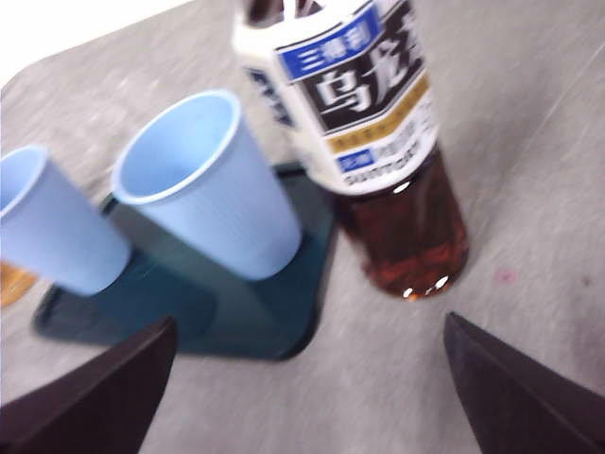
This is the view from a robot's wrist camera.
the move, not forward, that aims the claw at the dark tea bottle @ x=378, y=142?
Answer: Approximately 2.4 cm right and 4.4 cm up.
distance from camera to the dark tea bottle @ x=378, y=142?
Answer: Somewhere near 15.7 cm.
